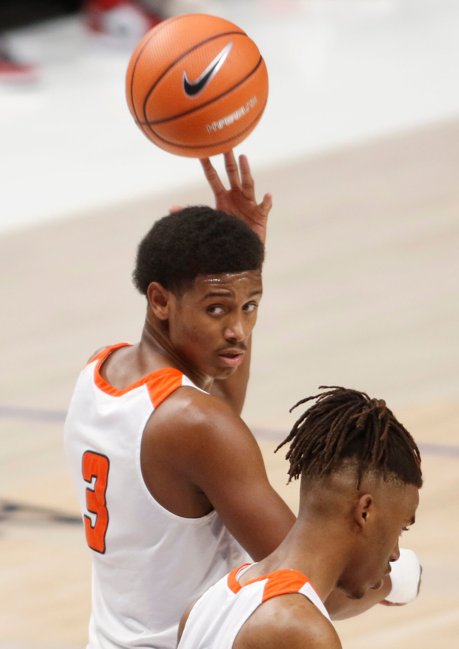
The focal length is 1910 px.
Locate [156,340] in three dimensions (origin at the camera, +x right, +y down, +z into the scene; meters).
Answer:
(-0.19, 0.04, 5.02)

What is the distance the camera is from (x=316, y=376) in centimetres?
1143

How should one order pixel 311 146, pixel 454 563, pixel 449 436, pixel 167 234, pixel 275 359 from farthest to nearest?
pixel 311 146 → pixel 275 359 → pixel 449 436 → pixel 454 563 → pixel 167 234

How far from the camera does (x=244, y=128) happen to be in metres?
6.62

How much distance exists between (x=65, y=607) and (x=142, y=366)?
3634mm

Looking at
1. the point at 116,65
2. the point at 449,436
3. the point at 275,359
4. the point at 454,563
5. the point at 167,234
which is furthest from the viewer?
the point at 116,65

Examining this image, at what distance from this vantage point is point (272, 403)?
11031 mm

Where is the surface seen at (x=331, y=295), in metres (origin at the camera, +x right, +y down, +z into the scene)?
(0.71, -0.20, 13.30)

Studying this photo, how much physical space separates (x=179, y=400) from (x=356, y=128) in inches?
556

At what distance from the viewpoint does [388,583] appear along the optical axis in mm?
5008

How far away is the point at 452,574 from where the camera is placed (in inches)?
321

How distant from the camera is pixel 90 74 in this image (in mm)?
21906

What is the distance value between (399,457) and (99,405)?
1.14 meters

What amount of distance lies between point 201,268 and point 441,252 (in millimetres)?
9483

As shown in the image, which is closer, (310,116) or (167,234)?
(167,234)

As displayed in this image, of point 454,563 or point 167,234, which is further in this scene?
point 454,563

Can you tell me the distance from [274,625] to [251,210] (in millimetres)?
2704

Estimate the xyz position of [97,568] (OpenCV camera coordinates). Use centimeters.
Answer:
(-35, 64, 504)

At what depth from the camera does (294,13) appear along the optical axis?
2412 centimetres

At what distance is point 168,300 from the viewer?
492 centimetres

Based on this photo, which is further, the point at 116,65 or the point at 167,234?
the point at 116,65

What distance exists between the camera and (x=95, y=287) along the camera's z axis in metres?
14.2

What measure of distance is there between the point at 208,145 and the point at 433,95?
1285 centimetres
